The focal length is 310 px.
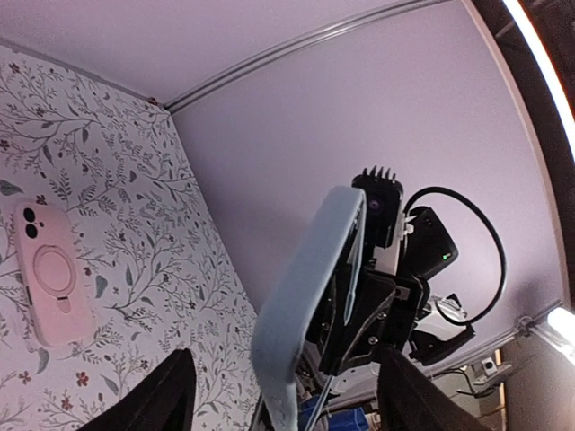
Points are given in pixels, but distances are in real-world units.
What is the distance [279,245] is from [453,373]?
0.67 meters

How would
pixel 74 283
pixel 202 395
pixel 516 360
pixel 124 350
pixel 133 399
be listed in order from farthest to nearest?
pixel 516 360 > pixel 202 395 > pixel 124 350 > pixel 74 283 > pixel 133 399

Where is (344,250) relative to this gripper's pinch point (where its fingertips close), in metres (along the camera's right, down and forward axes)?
(0.018, -0.040, 0.001)

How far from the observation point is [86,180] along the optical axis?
36.7cm

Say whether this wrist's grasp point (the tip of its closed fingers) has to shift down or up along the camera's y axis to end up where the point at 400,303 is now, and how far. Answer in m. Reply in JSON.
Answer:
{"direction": "down", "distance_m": 0.020}

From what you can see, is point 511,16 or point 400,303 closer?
point 400,303

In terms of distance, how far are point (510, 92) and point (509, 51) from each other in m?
1.96

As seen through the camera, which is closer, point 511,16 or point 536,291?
point 536,291

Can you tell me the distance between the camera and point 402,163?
74.6 centimetres

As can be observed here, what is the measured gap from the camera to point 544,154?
6.528ft

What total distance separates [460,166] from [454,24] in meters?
0.43

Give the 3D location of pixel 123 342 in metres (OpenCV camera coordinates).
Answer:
(-0.198, 0.161, 0.317)

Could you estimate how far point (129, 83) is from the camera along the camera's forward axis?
0.57 m

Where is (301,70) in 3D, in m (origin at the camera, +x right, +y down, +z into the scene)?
(0.044, -0.373, 0.754)

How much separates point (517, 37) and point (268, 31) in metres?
2.34

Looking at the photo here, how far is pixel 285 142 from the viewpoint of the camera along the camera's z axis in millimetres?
773

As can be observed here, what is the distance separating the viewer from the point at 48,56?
13.47 inches

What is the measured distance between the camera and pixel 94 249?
13.30 inches

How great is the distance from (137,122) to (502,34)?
2.65 meters

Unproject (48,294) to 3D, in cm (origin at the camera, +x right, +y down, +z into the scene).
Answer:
(-23.3, 8.2, 23.2)

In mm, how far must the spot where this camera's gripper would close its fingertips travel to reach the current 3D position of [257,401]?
576

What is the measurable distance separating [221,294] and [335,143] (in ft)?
1.51

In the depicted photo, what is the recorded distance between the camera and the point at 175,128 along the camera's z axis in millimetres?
752

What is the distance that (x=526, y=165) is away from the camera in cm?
70.4

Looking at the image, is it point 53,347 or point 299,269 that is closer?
point 299,269

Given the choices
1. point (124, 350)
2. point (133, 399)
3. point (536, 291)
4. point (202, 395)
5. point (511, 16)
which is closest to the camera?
point (133, 399)

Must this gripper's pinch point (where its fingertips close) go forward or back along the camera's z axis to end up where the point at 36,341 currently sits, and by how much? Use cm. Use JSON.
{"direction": "forward", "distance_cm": 11.0}
